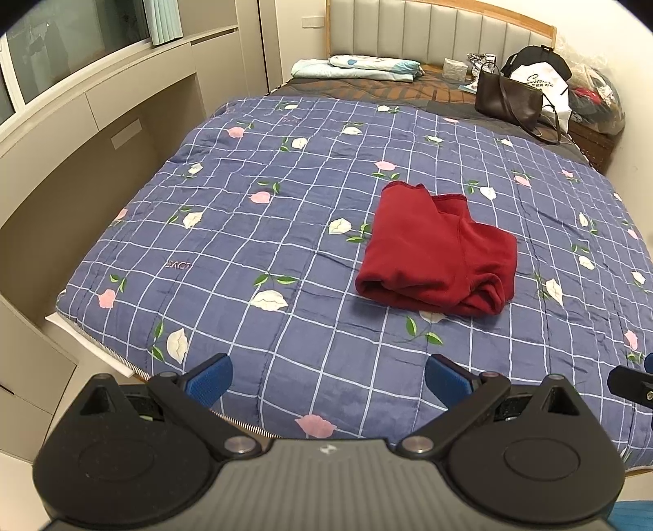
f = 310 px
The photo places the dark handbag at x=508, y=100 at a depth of 0.934 metres.
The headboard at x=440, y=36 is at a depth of 1.297 metres.
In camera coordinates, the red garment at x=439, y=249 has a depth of 0.455 metres.
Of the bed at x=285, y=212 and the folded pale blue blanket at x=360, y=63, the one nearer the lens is the bed.
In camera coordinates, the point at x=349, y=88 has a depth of 1.184 metres.
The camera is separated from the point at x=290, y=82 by 1.276 metres.
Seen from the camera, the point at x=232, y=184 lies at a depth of 0.674 metres.
